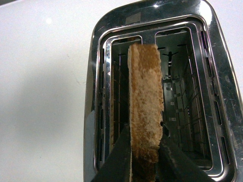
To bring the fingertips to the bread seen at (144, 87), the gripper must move 0 cm right, 3 cm up and 0 cm back.
